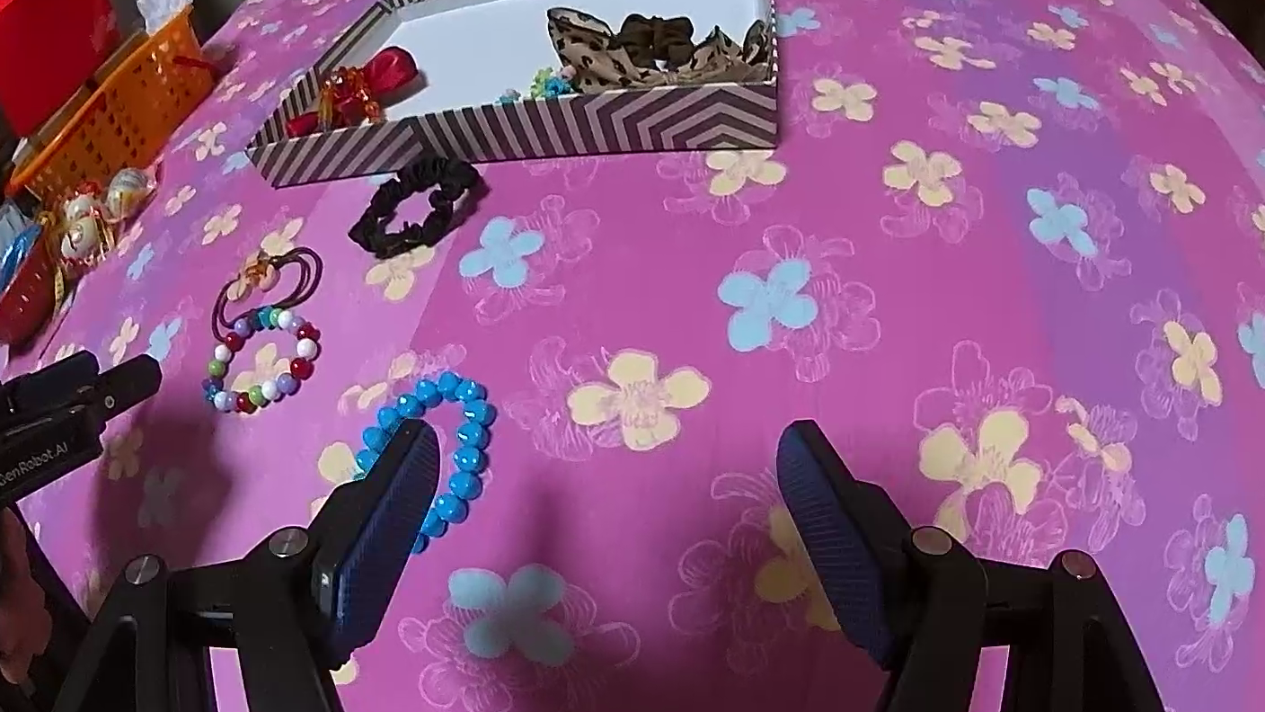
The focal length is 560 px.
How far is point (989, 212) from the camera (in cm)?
19.4
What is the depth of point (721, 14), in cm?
33.3
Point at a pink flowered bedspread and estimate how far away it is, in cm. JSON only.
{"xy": [1021, 244], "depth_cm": 18.0}
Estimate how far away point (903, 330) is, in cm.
17.4
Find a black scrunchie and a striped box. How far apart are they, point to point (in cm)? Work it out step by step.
Black scrunchie: at (447, 180), depth ≈ 26.2 cm
Striped box: at (672, 115), depth ≈ 23.8 cm
Offset across the image ≈ 11.0 cm
Depth offset = 26.2 − 23.8 = 2.4 cm
Total distance = √(offset across the image² + depth offset²) = √(11.0² + 2.4²) = 11.3 cm
